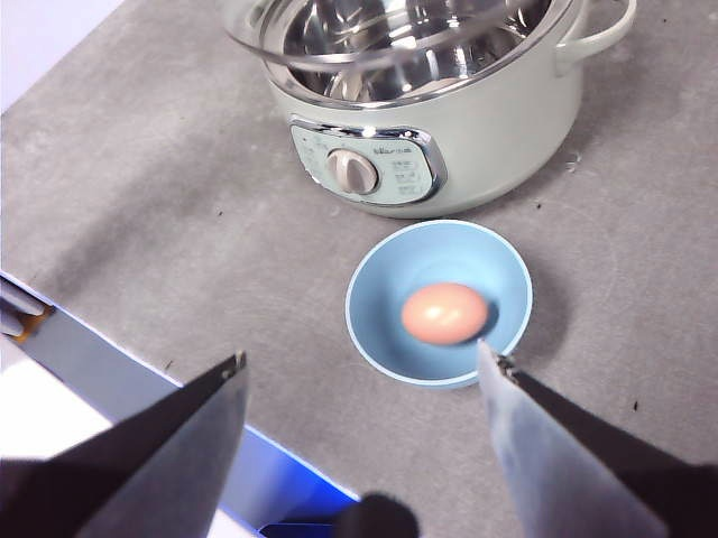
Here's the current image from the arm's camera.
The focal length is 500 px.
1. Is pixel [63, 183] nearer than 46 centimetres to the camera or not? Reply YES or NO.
NO
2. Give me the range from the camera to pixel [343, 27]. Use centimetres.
Looks like 45.9 centimetres.
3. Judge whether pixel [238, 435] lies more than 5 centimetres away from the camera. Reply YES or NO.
YES
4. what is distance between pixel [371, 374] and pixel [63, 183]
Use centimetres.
About 47.1 centimetres.
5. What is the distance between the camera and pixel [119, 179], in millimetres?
Estimated at 578 millimetres.
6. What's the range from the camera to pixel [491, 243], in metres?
Roughly 0.345 metres.
